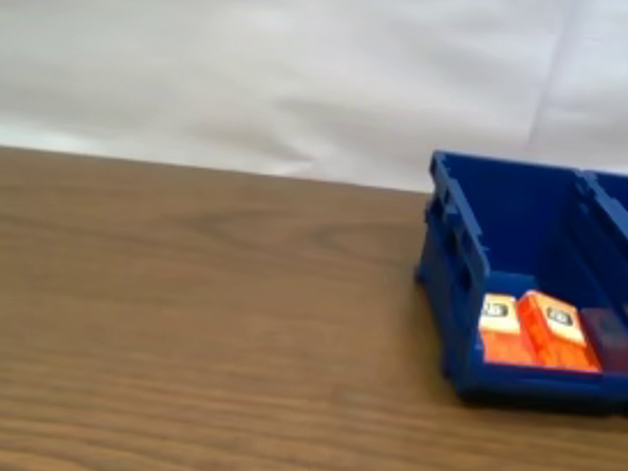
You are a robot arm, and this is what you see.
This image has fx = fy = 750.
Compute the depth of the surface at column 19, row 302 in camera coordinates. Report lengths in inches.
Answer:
16.2 inches
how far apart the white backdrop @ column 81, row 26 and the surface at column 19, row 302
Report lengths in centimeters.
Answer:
24.4 centimeters
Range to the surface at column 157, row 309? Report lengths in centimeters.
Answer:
42.3 centimeters
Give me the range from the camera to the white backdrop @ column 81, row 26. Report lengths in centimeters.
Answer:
56.2 centimeters
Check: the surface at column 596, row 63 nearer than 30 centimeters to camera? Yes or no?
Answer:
no
